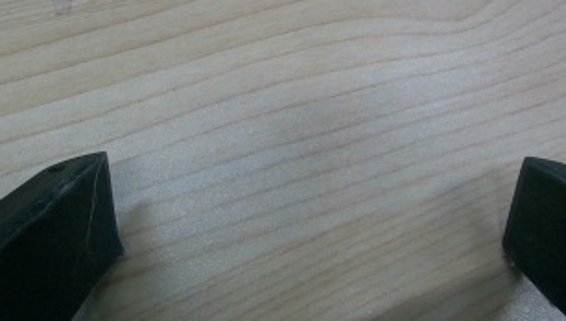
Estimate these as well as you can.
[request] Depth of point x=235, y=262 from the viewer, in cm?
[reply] About 10 centimeters.
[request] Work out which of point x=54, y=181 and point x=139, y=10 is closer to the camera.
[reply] Point x=54, y=181.
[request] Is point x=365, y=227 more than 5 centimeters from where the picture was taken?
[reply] Yes.
